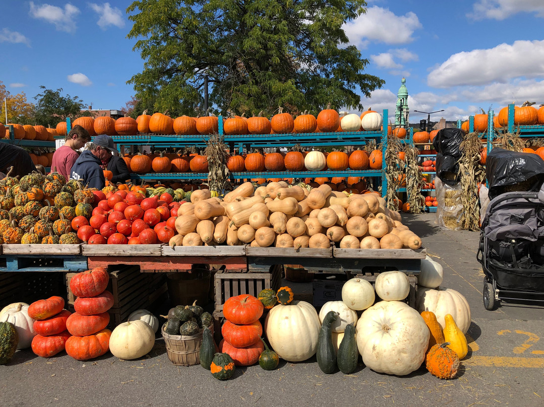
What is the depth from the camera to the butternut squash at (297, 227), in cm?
377.7
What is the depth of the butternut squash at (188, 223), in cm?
388.5
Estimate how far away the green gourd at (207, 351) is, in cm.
331.6
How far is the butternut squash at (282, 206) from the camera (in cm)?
385.9
